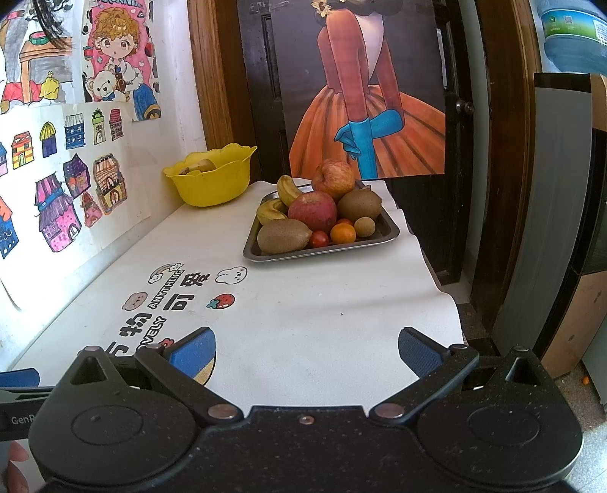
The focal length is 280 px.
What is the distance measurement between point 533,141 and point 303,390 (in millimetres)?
836

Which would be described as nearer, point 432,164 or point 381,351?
point 381,351

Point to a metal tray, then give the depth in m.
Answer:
(387,235), 0.358 m

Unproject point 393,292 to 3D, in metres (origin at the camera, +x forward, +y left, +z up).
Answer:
(0.276, -0.088, -0.031)

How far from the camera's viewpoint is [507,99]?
61.3 centimetres

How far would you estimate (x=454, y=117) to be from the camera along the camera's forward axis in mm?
869

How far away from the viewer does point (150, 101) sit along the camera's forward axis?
0.498 m

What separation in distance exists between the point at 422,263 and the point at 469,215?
3.186 feet

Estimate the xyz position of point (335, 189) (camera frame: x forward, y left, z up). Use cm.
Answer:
(39.7, -4.2, 10.4)

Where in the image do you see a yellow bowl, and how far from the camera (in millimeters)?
[213,182], 537 millimeters

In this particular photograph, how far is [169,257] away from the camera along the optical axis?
408mm

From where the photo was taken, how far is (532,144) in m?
0.550

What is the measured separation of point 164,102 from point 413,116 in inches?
31.49

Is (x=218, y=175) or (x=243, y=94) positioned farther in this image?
(x=243, y=94)

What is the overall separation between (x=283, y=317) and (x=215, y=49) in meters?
0.685

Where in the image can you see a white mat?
(304, 311)

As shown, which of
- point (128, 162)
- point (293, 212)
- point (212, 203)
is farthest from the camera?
point (212, 203)

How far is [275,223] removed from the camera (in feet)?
1.157

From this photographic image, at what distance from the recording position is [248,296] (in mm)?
297

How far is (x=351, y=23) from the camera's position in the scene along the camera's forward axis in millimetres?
686
